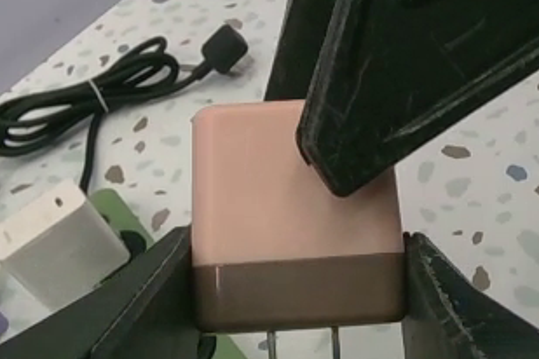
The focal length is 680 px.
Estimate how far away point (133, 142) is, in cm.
54.8
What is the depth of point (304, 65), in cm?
19.5
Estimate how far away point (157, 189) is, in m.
0.500
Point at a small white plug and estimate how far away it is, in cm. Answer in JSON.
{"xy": [54, 244], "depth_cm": 36.8}
